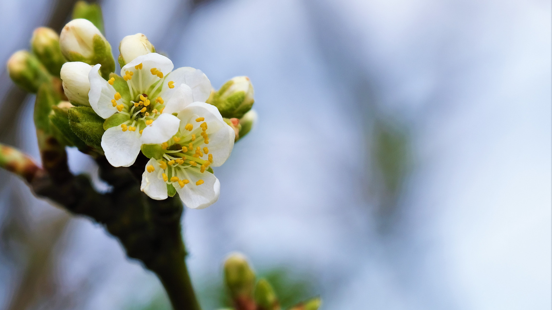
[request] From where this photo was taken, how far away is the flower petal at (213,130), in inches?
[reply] about 5 inches
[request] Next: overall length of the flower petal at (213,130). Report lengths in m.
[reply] about 0.01 meters
